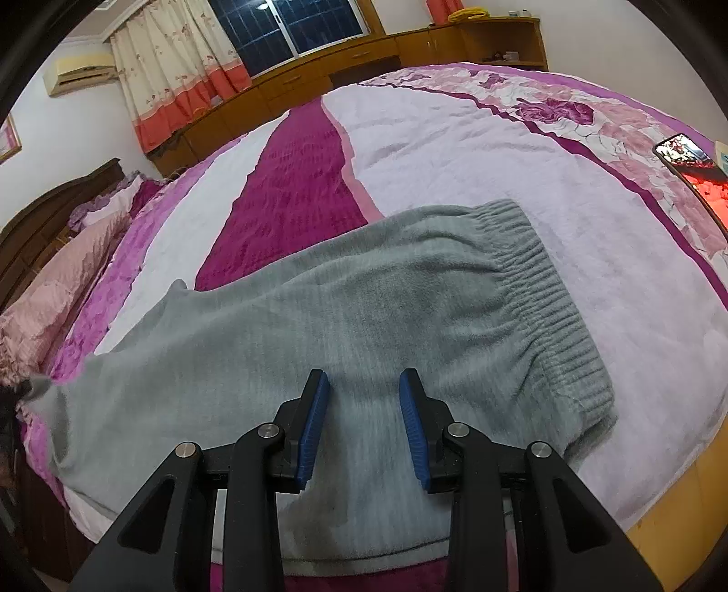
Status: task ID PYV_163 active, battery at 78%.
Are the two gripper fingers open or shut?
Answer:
Open, spread apart
What distance is there between pixel [544, 402] and the gray pants at pixel [319, 319]? No need to be exact.
Answer:
Estimated: 11 cm.
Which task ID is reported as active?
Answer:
The active task ID is PYV_163.
Pixel [538, 241] or the bed at pixel [455, 150]: which one is farther away from the camera?
Answer:
It would be the bed at pixel [455, 150].
Find the distance between the stretchy waistband at pixel [546, 292] and the camera. No need to be exact.
Answer:
The camera is 10 cm from the stretchy waistband at pixel [546, 292].
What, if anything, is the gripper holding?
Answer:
The gripper isn't holding anything.
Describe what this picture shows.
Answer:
A black gripper with blue-padded fingers is in front of a grey garment with a ribbed band, laid out on a bed with white, pink and purple bedding in a bedroom.
